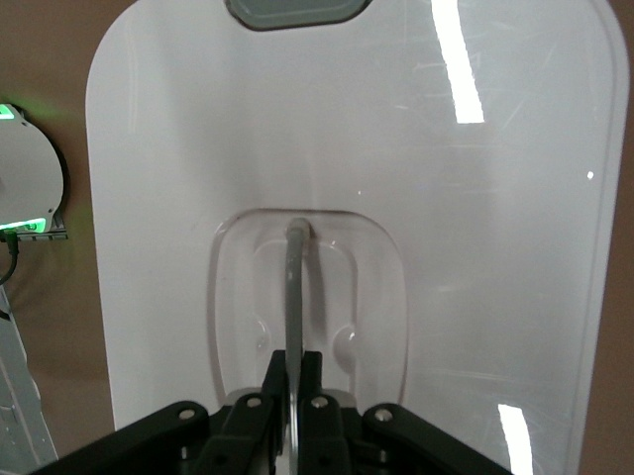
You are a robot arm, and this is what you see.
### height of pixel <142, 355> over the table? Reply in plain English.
It's 273 mm up.

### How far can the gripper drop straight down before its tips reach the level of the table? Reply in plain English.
The tips are 273 mm up.

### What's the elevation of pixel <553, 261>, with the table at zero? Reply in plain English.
Its height is 242 mm.

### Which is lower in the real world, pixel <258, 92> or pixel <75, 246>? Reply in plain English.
Pixel <75, 246> is lower.

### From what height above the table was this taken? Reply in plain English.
It's 401 mm up.

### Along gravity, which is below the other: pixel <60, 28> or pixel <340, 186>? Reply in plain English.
Pixel <60, 28> is lower.

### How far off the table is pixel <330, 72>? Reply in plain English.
Its height is 244 mm.

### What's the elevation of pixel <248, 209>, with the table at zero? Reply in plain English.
It's 253 mm up.

